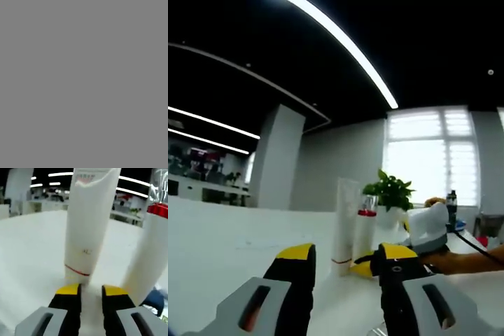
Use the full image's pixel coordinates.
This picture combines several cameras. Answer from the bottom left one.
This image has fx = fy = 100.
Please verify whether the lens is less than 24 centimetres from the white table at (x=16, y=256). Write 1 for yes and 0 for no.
1
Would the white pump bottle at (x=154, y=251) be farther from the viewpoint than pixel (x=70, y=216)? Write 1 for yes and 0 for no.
0
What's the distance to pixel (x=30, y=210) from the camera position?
Approx. 285.0 centimetres.
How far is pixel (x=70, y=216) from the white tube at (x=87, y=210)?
Approx. 2.4 centimetres.
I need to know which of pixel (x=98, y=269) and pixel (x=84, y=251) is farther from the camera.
Pixel (x=98, y=269).
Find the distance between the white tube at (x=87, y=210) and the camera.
Approx. 8.5 centimetres.
